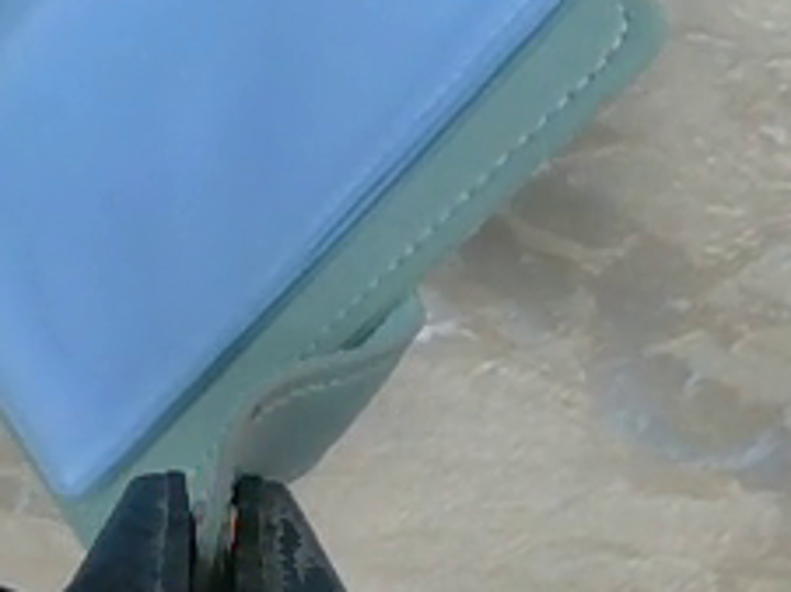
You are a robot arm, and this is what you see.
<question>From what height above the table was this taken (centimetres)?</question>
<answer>19.4</answer>
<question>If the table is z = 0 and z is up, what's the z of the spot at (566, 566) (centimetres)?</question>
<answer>0.0</answer>
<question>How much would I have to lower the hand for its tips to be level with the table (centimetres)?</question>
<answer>6.7</answer>
